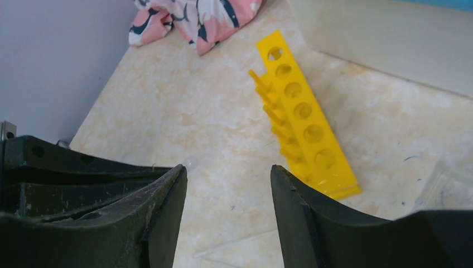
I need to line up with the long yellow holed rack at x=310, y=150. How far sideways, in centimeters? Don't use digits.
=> Right nine centimetres.
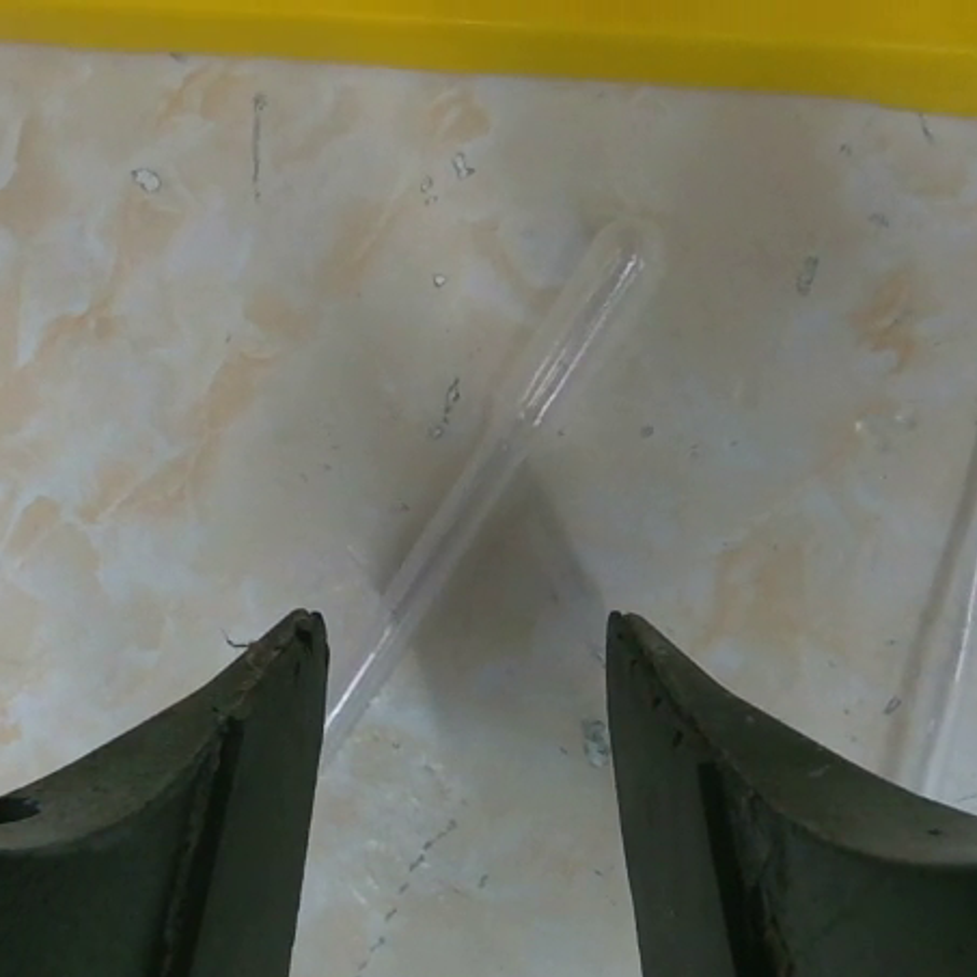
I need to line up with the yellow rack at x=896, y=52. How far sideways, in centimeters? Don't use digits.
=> Right six centimetres.
